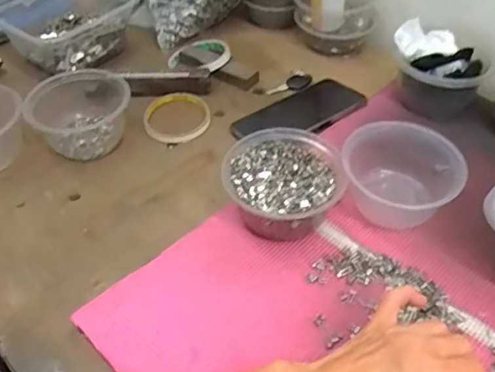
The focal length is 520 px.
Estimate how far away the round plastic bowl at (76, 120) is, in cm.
61.5
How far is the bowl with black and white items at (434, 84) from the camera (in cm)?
62.9
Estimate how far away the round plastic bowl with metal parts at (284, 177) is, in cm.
50.9
